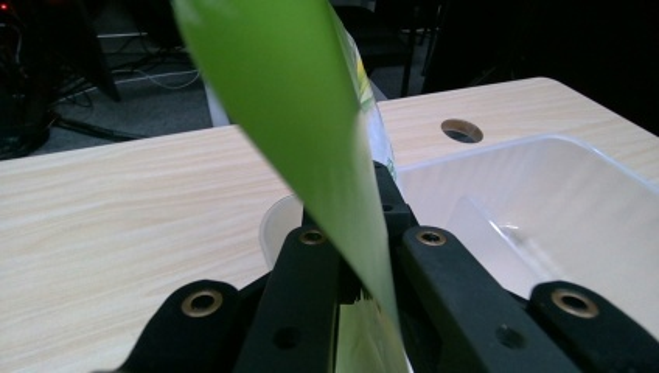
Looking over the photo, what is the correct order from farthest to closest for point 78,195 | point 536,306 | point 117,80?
point 117,80 → point 78,195 → point 536,306

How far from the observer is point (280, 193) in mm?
300

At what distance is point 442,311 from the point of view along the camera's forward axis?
5.8 centimetres

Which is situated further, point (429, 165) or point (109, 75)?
point (109, 75)

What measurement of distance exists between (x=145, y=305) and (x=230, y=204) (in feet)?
0.33

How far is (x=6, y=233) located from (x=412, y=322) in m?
0.31

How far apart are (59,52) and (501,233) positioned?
1872mm

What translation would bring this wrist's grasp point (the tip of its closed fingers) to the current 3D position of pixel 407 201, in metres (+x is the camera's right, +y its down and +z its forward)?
(0.041, 0.002, 0.102)

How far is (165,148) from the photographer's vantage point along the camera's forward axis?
330 millimetres

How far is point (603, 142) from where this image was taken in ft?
1.33

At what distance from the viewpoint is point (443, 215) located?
242mm

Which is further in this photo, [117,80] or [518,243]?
[117,80]

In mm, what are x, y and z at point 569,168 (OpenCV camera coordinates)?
(171, -13, 238)

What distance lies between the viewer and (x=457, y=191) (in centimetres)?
23.1

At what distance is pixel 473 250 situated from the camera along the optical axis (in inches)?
9.03

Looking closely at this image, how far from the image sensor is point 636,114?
0.87 metres

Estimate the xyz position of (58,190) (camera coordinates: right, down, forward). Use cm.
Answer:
(-22.7, 0.3, 28.0)

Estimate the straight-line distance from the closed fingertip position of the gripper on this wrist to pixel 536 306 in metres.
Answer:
0.06

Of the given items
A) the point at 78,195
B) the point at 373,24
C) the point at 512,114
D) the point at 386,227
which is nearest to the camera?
the point at 386,227

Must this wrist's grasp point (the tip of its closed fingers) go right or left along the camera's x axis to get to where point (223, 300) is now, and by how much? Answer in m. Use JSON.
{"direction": "left", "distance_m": 0.029}

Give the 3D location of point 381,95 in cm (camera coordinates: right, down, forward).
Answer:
(24.4, -42.8, 158.3)

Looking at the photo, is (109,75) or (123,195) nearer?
(123,195)

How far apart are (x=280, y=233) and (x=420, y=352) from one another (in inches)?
4.52

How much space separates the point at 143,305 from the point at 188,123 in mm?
1311

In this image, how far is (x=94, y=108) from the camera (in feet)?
4.65

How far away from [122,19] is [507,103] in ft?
6.34

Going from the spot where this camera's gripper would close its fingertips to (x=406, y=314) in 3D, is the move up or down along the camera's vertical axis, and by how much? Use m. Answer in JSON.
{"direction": "down", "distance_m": 0.021}
